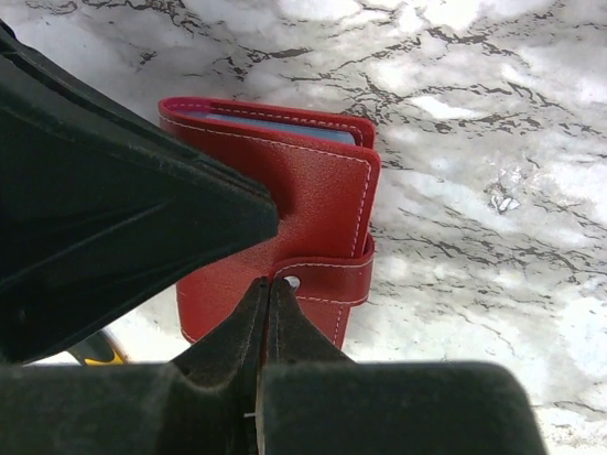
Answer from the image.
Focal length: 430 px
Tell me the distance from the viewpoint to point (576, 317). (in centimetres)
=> 16.2 cm
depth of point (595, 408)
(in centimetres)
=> 18.1 cm
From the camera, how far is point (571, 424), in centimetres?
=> 18.9 cm
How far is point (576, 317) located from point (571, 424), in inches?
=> 2.4 in
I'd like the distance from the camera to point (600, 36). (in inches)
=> 4.6 in
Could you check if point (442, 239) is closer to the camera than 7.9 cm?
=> no
